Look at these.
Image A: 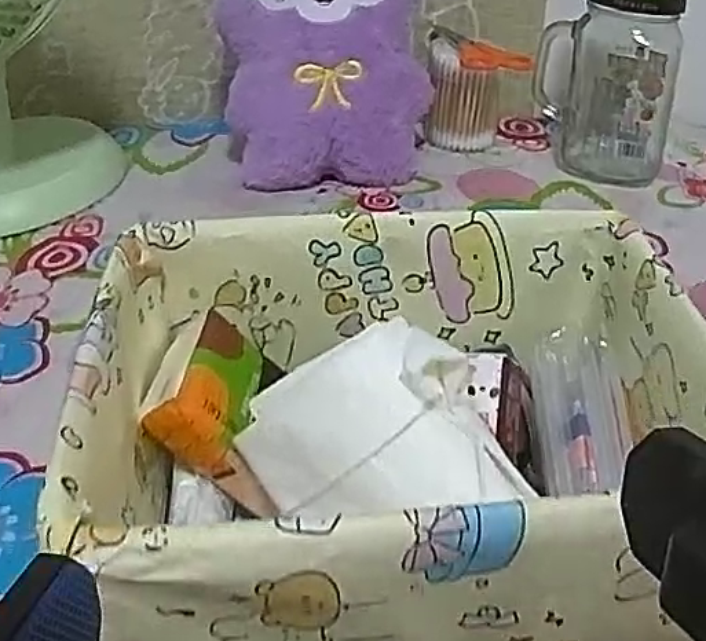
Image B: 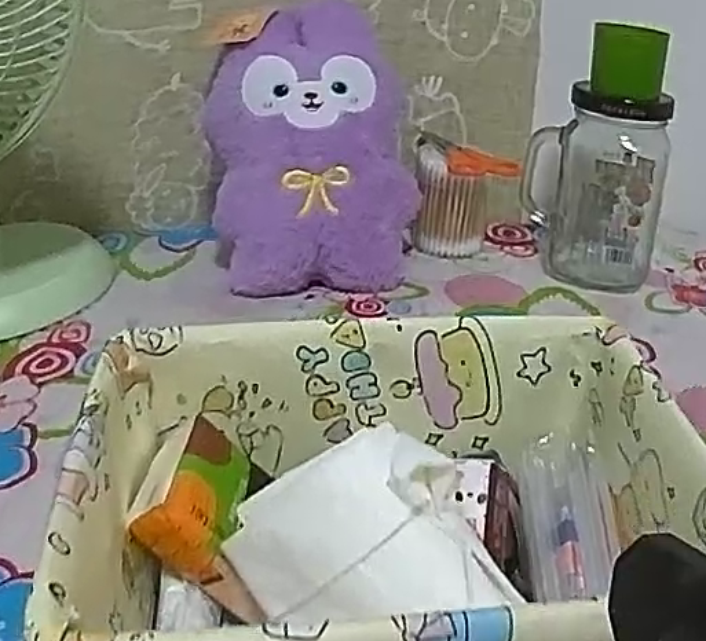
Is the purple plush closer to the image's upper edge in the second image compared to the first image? No
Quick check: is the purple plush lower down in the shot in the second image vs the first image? Yes
